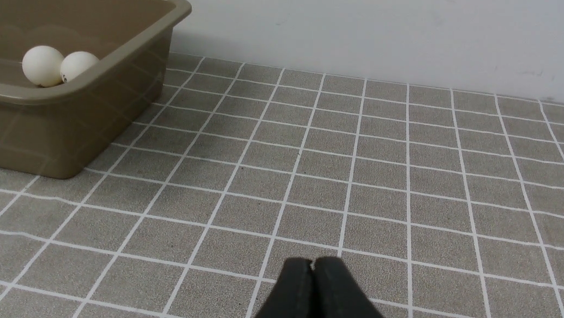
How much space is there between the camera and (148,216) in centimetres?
37.1

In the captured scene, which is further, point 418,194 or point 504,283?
point 418,194

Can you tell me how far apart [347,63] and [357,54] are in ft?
0.05

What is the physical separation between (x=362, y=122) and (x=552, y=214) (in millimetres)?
193

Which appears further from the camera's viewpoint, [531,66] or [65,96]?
[531,66]

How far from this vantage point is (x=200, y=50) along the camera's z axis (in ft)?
2.01

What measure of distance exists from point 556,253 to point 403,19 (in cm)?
29.8

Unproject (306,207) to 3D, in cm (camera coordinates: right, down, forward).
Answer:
(2.0, 3.8, 38.8)

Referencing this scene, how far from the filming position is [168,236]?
0.35 meters

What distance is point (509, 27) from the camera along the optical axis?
1.731ft

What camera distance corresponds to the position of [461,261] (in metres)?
0.35

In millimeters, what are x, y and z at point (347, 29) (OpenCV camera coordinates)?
(74, -147, 562)

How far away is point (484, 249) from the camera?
35.8cm

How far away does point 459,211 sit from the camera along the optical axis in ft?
1.29

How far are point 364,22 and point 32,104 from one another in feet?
1.18

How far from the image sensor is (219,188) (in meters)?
0.40

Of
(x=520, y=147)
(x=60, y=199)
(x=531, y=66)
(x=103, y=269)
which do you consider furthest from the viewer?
(x=531, y=66)

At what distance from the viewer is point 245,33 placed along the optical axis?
58.8 centimetres

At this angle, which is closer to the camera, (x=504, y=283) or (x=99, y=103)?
(x=504, y=283)

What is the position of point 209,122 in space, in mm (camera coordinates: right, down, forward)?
(-71, -36, 488)

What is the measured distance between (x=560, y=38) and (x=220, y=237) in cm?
42.4

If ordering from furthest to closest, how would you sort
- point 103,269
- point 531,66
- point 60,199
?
point 531,66, point 60,199, point 103,269

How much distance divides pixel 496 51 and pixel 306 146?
254 millimetres
